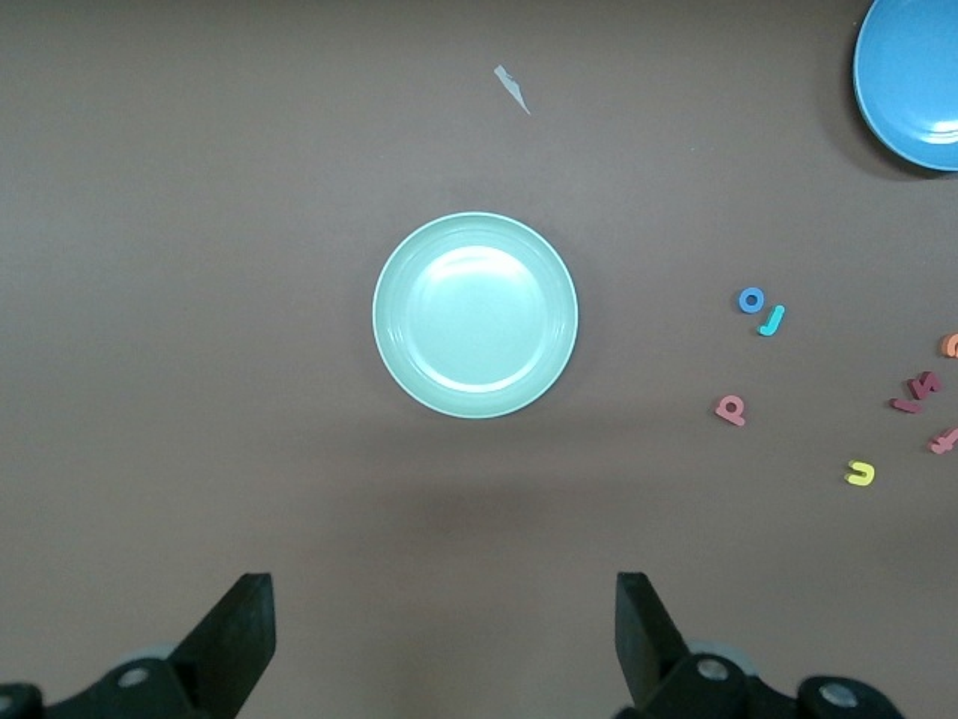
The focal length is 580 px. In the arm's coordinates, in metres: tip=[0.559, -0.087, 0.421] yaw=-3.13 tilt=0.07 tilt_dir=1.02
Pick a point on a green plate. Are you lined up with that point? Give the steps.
Green plate: at (475, 315)
Spot straight below the gripper: (489, 366)
Error right in the picture ≈ -0.013 m
Error up in the picture ≈ 0.051 m
Picture right, in the arm's axes = (cos(yaw), sin(yaw)) = (cos(-3.13), sin(-3.13)) = (-1.000, -0.012)
Picture up, in the arm's axes = (-sin(yaw), cos(yaw)) = (0.012, -1.000)
Move = error right × picture right + error up × picture up = -0.013 × (-1.000, -0.012) + 0.051 × (0.012, -1.000) = (0.014, -0.051) m
Target = tip + move = (0.559, -0.087) + (0.014, -0.051) = (0.573, -0.138) m
Length of the move = √(0.014² + (-0.051)²) = 0.053 m
Lined up (within 0.02 m)? 0.053 ≥ 0.02, so no
